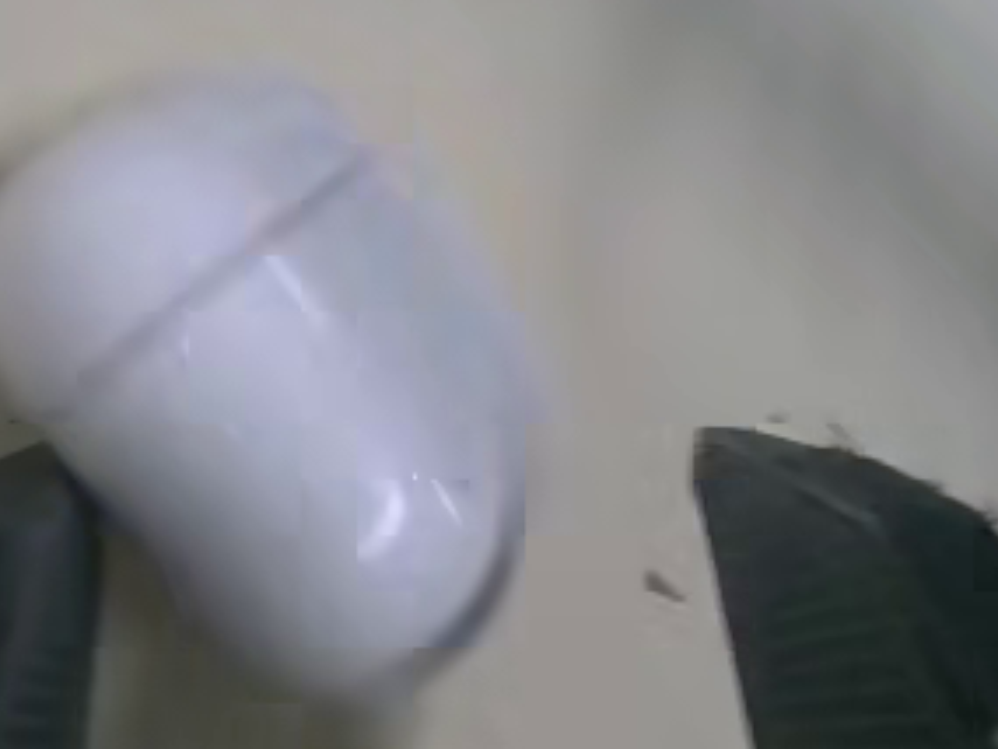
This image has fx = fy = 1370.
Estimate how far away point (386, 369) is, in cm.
9.2
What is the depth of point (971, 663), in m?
0.068
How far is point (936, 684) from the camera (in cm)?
6.8
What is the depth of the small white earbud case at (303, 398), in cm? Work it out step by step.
True size: about 4.4 cm
Edges: (75, 129), (486, 612)
Apparent size = sqrt((486 - 75)^2 + (612 - 129)^2) = 634 px
Distance from the camera = focal length * true size / apparent size = 1370 * 4.4 / 634 = 9.5 cm
